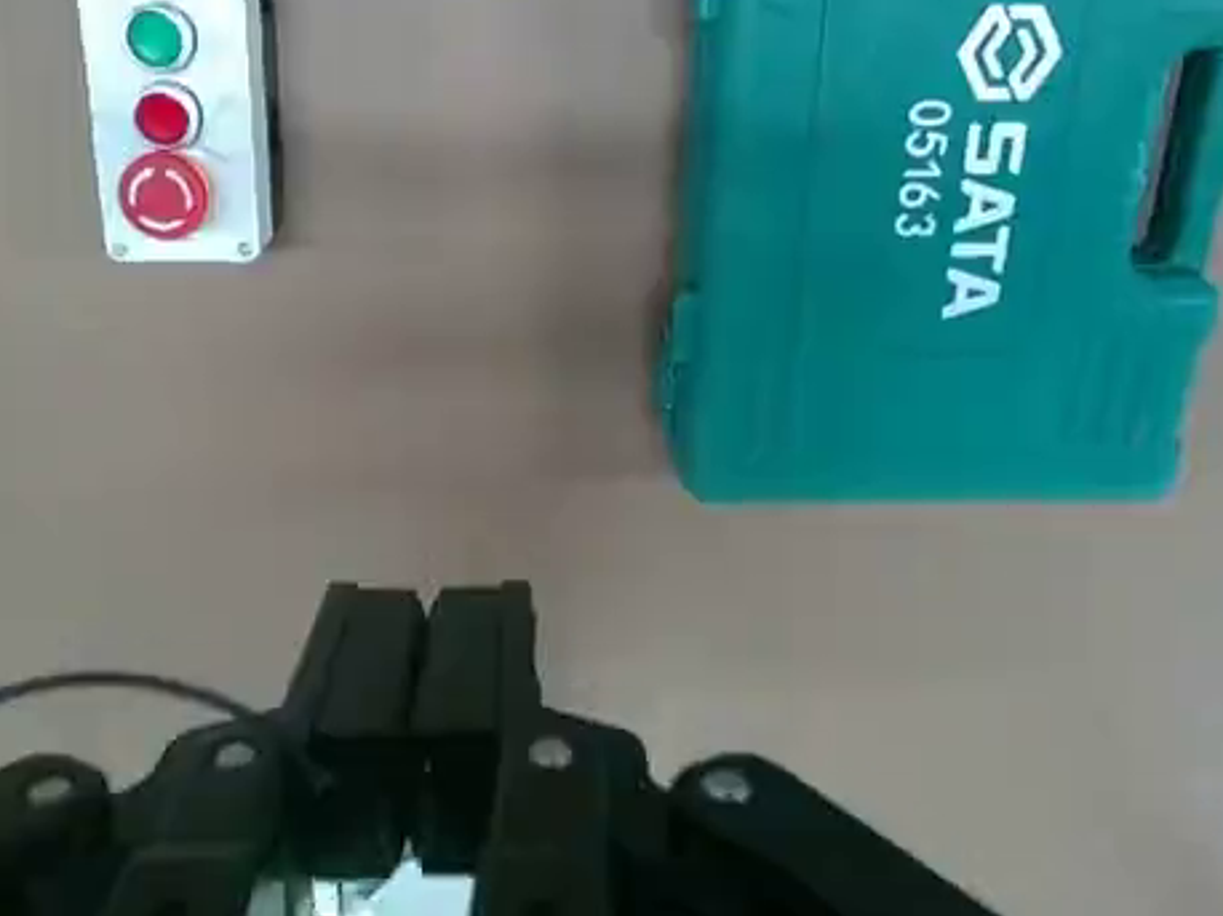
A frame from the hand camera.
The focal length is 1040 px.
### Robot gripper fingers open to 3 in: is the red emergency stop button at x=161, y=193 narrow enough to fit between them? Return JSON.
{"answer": true}

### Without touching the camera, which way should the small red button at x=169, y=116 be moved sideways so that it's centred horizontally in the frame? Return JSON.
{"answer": "right"}

